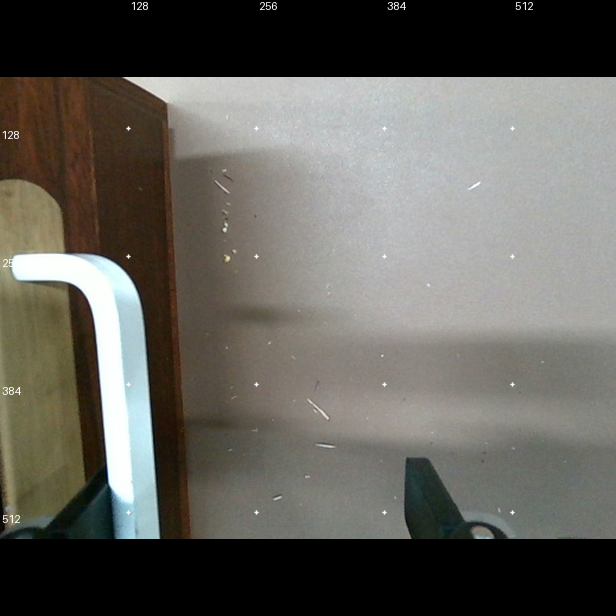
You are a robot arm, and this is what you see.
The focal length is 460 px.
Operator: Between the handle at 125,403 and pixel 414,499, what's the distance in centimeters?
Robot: 8.8 centimetres
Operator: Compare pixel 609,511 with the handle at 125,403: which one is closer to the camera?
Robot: the handle at 125,403
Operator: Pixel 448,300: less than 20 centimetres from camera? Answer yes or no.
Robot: no
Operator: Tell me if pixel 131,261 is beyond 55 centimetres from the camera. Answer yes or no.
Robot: no
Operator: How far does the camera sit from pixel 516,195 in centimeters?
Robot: 22.8 centimetres
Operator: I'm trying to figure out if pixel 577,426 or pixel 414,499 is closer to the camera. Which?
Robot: pixel 414,499
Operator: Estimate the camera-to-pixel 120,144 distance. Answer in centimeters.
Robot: 22.7 centimetres
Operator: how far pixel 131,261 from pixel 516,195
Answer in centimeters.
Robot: 19.9 centimetres
